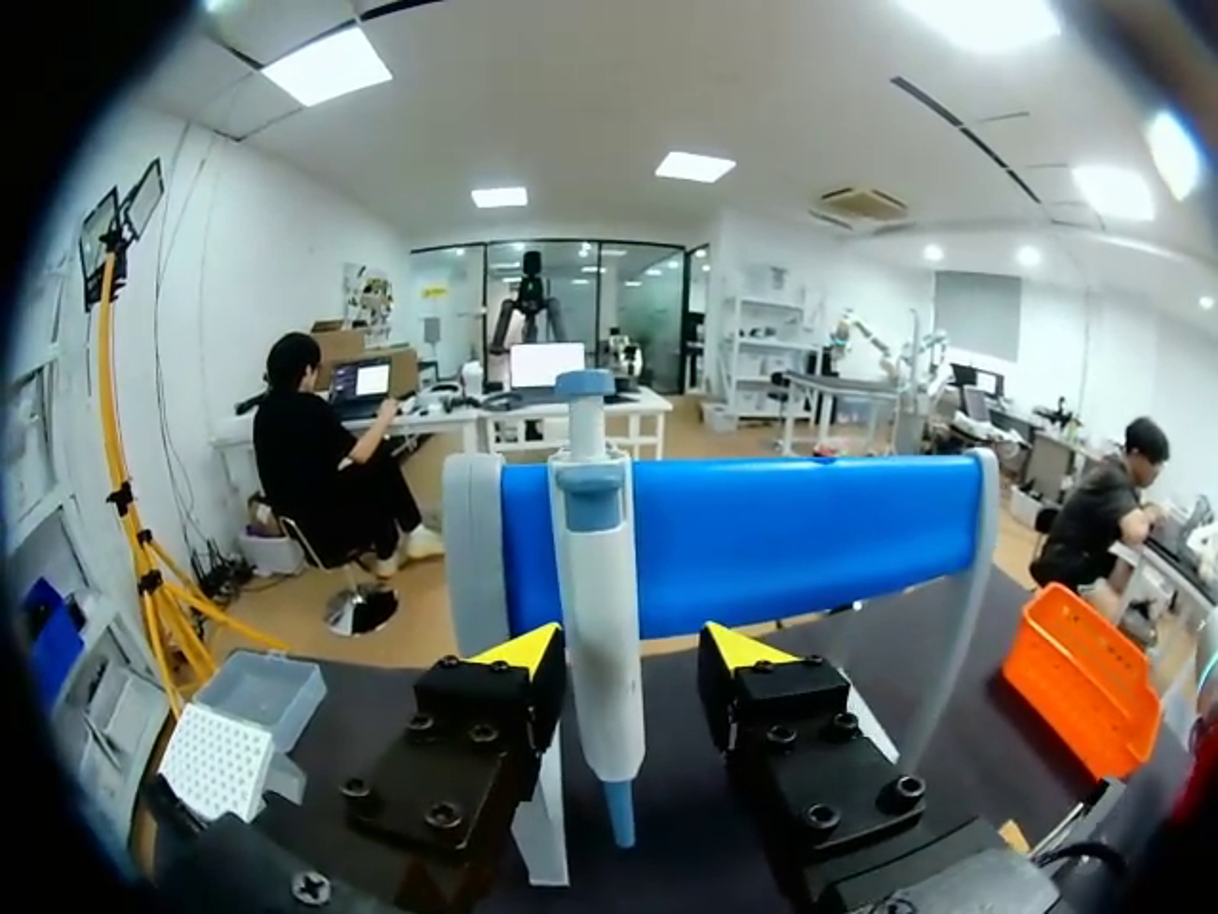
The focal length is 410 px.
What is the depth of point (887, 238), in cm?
335.6
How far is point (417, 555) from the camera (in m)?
1.788
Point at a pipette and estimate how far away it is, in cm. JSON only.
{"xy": [579, 574], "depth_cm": 11.2}
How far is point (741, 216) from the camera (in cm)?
386.4
